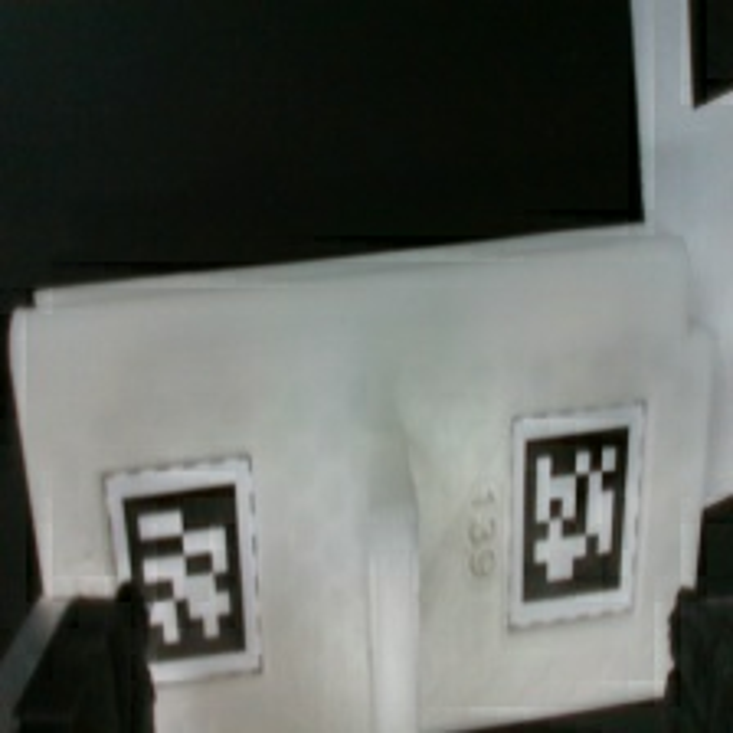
the point at (x=125, y=178) to the point at (x=515, y=538) straight line (centimeters) = 8.2
distance the point at (x=571, y=44) to the point at (x=178, y=453) (centimeters) = 8.4
the point at (x=502, y=701) to the point at (x=665, y=292) straight line (centimeters) = 5.4
the point at (x=125, y=178) depth (centimeters) = 9.7
the point at (x=515, y=538) distance from lens (centimeters) = 9.8
the point at (x=502, y=701) z-depth (centimeters) = 10.4
